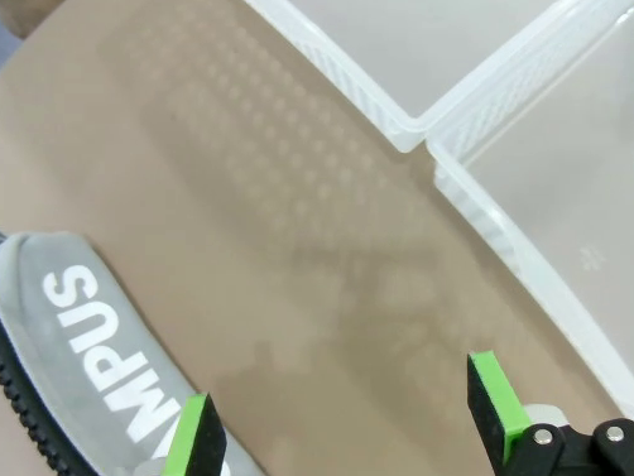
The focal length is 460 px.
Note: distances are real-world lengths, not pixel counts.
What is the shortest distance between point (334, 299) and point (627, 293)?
0.18 metres

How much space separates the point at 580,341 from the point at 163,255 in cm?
22.7

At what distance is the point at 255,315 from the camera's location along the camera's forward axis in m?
0.26

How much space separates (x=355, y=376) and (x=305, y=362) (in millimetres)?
29

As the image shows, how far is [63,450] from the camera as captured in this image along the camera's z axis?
0.527ft

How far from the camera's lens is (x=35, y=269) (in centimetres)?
21.2

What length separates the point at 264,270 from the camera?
0.842 feet

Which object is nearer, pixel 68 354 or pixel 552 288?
pixel 552 288

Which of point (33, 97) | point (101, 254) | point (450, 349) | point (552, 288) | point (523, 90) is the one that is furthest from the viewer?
point (33, 97)

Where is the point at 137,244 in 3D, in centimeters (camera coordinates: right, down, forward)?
(-11.1, 0.3, 26.8)

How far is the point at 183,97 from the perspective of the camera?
27.5 centimetres

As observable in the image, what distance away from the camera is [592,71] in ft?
0.80

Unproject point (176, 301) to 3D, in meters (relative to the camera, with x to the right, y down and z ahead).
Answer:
(-0.083, 0.037, 0.261)

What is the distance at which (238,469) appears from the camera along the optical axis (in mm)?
233

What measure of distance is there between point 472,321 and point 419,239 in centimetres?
5.4

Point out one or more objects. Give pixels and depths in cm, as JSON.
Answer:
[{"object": "pouch", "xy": [76, 346], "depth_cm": 21.3}]

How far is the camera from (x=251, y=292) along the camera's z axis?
0.26 metres

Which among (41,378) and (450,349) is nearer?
(41,378)
